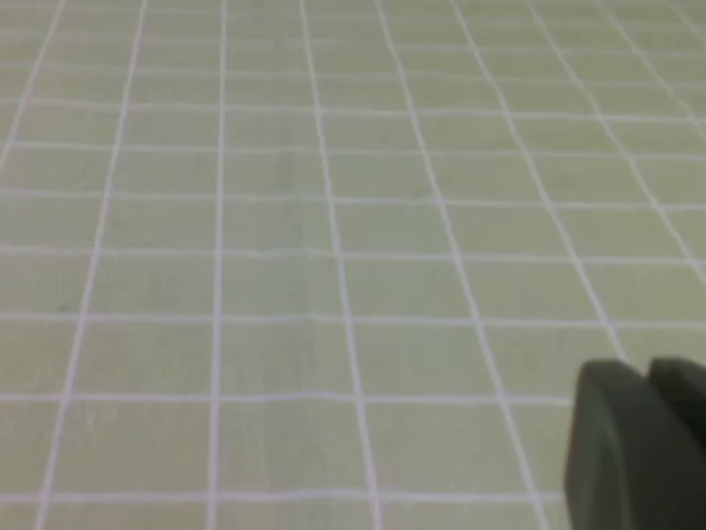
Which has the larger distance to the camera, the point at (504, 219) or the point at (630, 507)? The point at (504, 219).
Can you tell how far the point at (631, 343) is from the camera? 0.350 m.
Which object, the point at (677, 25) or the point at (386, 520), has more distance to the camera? The point at (677, 25).
